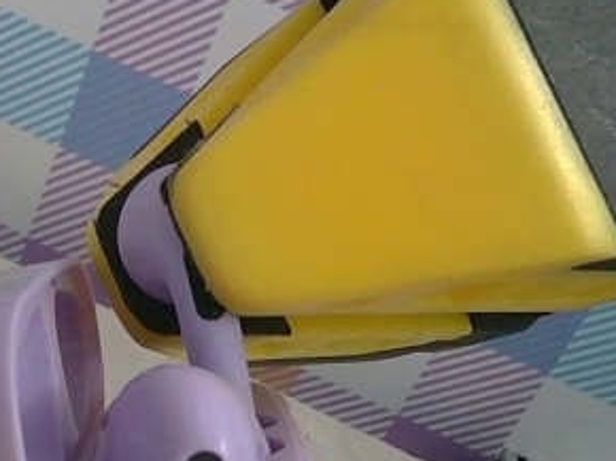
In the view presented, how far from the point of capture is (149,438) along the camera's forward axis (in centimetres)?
6.3

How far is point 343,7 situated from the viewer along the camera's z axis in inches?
3.89

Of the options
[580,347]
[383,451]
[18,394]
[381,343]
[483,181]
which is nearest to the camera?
[18,394]

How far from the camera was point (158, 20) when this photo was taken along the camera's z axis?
0.64m

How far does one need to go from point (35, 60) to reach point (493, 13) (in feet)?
2.10

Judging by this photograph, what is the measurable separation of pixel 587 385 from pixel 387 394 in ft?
0.51

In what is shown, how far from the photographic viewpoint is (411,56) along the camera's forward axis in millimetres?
79

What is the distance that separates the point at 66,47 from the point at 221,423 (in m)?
0.64

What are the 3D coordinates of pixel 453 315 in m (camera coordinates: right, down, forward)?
(0.021, 0.013, 0.127)

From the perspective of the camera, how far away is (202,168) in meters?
0.08

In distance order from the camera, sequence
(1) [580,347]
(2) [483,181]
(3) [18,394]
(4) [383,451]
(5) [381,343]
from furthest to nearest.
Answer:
(1) [580,347]
(4) [383,451]
(5) [381,343]
(2) [483,181]
(3) [18,394]

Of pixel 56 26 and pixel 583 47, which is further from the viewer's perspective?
pixel 56 26

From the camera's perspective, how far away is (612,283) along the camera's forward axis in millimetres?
101

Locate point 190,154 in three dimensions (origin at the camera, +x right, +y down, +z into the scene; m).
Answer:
(-0.012, -0.008, 0.083)

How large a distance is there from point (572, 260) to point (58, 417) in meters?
0.05

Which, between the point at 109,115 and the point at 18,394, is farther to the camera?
the point at 109,115

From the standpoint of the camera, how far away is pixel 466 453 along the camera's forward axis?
72.2 cm

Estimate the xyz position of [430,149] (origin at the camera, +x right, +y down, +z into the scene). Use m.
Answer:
(0.011, -0.008, 0.080)

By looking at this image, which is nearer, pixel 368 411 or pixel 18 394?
pixel 18 394

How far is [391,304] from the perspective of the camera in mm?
90

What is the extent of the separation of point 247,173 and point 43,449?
31 mm

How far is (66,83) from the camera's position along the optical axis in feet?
2.18

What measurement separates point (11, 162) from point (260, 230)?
0.66m
